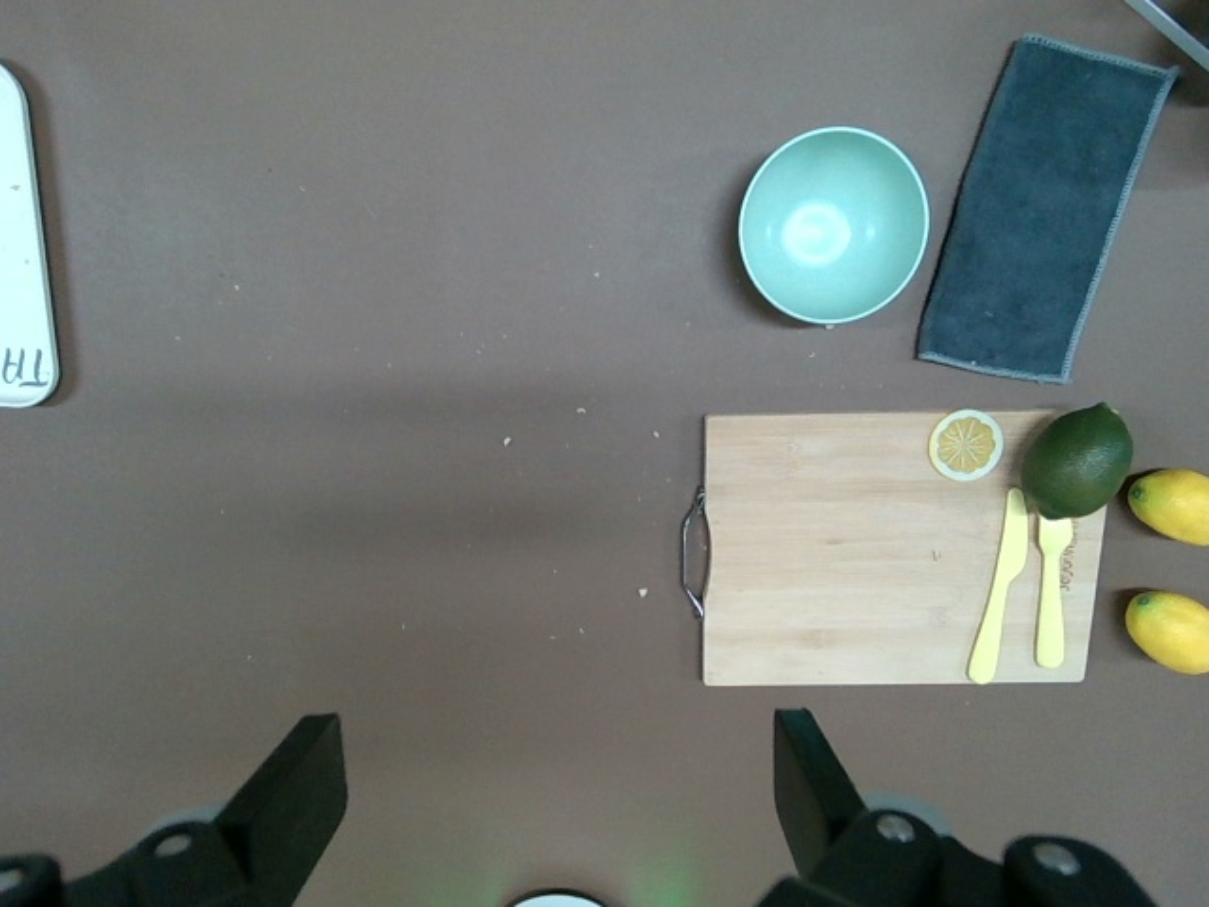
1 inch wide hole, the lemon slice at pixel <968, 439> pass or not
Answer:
No
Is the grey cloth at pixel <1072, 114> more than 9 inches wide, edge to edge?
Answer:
No
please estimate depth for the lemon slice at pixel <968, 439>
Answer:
22.7 inches
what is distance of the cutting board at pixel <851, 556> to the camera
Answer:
23.7 inches
